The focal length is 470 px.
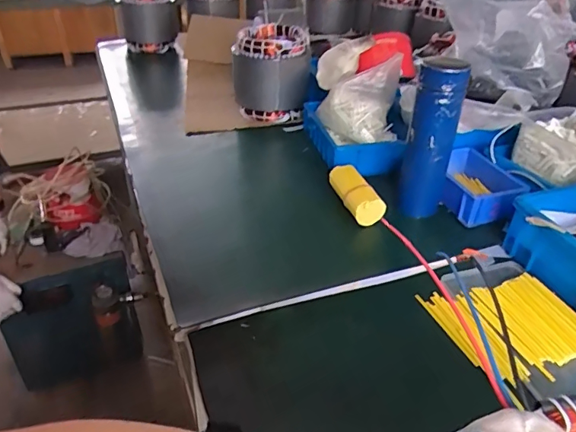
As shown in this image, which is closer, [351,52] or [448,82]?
[448,82]

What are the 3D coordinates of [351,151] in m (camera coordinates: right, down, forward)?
(0.103, -0.105, 0.769)

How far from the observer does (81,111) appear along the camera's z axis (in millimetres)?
2526

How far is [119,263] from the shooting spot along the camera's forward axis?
3.945ft

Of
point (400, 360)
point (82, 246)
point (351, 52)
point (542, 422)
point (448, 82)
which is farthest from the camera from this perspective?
point (82, 246)

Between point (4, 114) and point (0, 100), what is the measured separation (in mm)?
74

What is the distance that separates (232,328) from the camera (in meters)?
0.523

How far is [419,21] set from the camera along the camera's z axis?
139.1 cm

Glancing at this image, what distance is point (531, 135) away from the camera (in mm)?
718

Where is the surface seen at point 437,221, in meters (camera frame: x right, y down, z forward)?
(0.228, 0.009, 0.718)

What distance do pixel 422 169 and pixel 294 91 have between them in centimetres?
42.0

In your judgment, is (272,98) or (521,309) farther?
(272,98)

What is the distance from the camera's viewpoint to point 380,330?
540mm

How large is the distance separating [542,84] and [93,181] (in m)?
1.100

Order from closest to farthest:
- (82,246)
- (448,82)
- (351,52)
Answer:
(448,82) < (351,52) < (82,246)

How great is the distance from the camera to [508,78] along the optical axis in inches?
30.27

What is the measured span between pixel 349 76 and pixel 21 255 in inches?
36.21

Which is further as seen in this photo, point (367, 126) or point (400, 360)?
point (367, 126)

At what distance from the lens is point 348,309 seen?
553mm

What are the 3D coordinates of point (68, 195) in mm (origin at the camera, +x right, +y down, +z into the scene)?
(-574, -53, 1232)

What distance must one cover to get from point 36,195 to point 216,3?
0.753 metres

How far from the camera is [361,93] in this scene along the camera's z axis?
83.0cm

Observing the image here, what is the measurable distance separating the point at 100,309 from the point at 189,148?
0.555 metres
